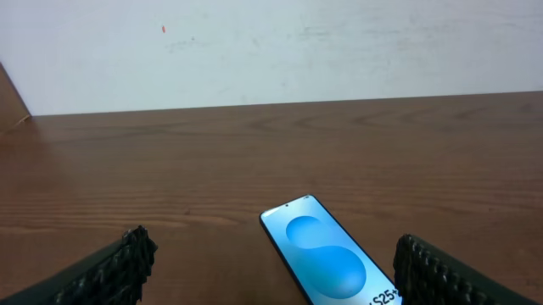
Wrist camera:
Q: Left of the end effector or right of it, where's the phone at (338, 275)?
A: right
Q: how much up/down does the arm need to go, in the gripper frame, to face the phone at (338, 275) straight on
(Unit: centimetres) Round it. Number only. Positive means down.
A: 14
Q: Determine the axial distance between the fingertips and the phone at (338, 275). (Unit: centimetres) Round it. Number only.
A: 11
